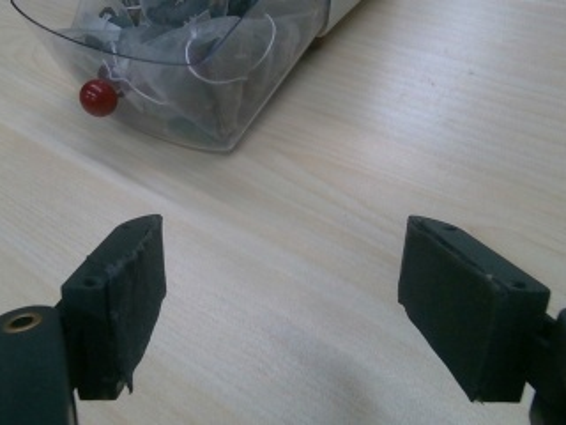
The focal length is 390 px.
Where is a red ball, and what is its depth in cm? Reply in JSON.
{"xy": [96, 98], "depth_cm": 18.0}
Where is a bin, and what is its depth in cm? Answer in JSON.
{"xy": [183, 61], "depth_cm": 15.5}
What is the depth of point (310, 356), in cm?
14.1
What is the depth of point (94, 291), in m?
0.07
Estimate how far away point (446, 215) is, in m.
0.17
